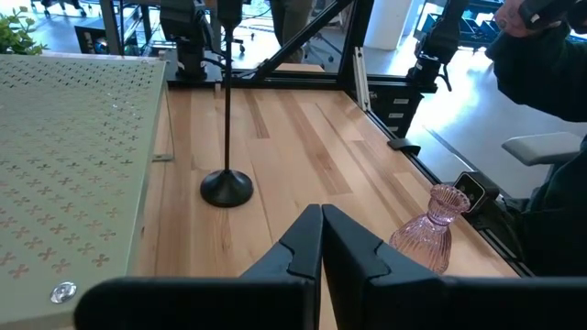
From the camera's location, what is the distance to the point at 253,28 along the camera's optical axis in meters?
3.647

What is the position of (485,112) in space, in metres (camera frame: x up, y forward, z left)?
(0.569, 3.007, -1.938)

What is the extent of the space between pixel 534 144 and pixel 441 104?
8.583ft

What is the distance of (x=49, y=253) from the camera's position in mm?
149

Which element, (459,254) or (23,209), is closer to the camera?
(23,209)

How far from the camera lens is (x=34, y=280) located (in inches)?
5.40

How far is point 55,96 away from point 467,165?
237.4cm

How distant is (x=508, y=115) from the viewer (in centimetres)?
300.6

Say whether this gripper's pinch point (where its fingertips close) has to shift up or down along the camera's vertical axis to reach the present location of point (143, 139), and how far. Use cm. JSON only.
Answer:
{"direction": "up", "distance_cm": 4.2}

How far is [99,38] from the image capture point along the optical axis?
218.9cm

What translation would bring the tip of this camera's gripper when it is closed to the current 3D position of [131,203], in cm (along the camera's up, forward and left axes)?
(-0.3, 7.5, 11.3)

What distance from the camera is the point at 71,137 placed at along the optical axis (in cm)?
23.2

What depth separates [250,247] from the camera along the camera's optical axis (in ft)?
1.144

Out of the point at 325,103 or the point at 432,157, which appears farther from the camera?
the point at 432,157

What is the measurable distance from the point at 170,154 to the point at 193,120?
11.9cm

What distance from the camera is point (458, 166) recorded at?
2.115 meters

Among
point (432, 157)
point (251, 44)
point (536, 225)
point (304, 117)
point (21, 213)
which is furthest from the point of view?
point (251, 44)

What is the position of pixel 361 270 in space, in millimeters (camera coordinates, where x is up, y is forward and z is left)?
(-21, 61, -14)

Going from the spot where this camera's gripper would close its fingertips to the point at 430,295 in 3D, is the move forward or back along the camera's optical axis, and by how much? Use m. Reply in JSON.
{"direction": "back", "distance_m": 0.074}

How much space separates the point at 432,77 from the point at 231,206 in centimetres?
71.9

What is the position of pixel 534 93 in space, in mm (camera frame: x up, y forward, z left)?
(129, 513, -417)

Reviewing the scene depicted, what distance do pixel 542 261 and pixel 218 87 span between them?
2.179 feet

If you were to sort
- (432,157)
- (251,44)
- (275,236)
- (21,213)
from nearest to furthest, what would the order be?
(21,213) → (275,236) → (432,157) → (251,44)

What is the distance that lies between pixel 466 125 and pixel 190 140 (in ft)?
9.287

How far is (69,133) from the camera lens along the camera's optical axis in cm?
23.5

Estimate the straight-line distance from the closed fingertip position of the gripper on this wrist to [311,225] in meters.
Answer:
0.025

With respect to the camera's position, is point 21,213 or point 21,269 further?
point 21,213
